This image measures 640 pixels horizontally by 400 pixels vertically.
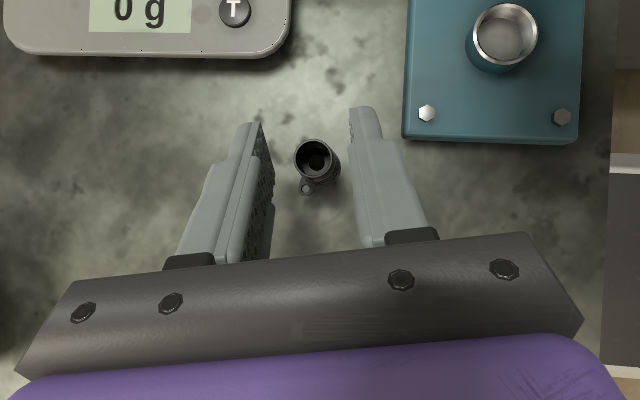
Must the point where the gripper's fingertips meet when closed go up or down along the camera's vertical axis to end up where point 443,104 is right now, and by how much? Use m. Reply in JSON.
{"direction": "up", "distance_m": 0.026}

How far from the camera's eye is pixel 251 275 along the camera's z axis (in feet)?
0.222

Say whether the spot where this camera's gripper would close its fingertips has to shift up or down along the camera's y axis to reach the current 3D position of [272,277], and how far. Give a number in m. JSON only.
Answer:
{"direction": "down", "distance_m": 0.040}

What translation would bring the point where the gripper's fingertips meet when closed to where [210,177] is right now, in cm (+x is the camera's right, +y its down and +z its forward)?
(-3.2, 1.7, -3.7)

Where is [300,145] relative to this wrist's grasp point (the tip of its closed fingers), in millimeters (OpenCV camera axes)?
(-4, 0, 6)

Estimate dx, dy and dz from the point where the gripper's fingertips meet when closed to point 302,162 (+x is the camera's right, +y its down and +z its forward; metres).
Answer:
(-0.004, 0.006, 0.024)

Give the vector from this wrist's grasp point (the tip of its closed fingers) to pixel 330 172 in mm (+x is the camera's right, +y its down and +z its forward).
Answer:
(10, 12, 15)

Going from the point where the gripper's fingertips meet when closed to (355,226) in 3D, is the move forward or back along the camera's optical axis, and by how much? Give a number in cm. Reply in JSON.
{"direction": "forward", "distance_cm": 5.1}

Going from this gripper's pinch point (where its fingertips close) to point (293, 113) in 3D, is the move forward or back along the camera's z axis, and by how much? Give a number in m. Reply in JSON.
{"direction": "forward", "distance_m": 0.054}

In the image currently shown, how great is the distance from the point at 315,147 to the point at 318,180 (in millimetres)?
18

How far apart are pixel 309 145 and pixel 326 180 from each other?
22 millimetres

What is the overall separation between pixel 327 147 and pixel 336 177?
0.129 ft

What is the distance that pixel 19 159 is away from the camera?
0.219m

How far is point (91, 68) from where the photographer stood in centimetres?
21.5

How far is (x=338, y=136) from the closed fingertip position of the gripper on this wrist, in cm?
5.5

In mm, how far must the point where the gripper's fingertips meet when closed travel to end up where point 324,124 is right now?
56

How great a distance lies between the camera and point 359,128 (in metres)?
0.126

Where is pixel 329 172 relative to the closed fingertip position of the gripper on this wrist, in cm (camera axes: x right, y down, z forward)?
(0.9, 1.2, 1.2)

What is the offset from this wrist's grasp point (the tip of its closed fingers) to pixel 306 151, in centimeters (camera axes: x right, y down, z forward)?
(-0.2, 0.0, 2.4)

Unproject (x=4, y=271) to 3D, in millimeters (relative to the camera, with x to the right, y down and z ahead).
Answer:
(-202, 46, 220)
